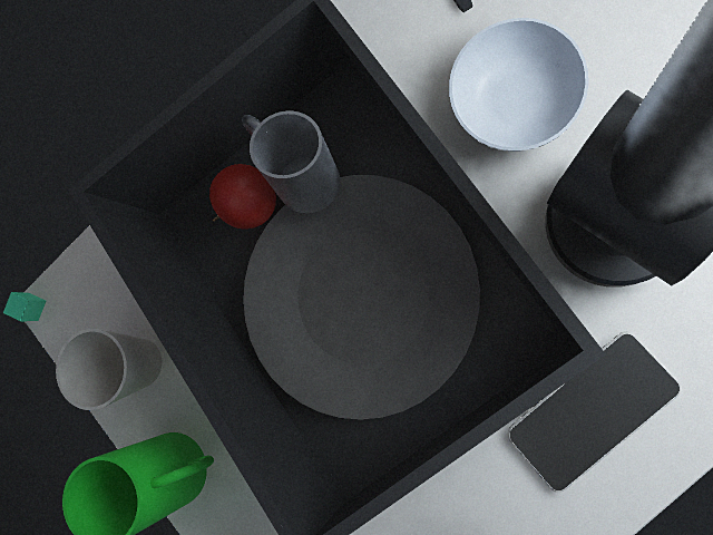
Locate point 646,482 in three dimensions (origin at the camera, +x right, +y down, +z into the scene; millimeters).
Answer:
(270, 200, 506)

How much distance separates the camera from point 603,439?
20.16 inches

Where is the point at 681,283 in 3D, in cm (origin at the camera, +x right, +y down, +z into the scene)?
(30.7, 1.5, 51.2)

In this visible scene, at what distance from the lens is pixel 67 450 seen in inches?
68.04

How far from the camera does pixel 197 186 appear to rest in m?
0.65

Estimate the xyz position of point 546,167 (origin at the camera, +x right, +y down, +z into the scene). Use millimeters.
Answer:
(191, -100, 555)

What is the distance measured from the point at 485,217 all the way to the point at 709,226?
0.16 meters

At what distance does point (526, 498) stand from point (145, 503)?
0.35 metres

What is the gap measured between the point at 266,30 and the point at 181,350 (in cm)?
29.4

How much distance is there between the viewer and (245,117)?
535 mm

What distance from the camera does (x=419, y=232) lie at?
57.1 centimetres

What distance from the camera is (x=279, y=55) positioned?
1.781 ft

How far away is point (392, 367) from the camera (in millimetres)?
570

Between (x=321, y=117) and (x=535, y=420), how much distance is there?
0.39 m

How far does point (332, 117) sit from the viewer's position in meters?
0.62

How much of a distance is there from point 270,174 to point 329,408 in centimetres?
23.6

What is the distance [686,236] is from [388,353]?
31.0 cm

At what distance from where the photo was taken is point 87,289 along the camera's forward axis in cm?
68.4
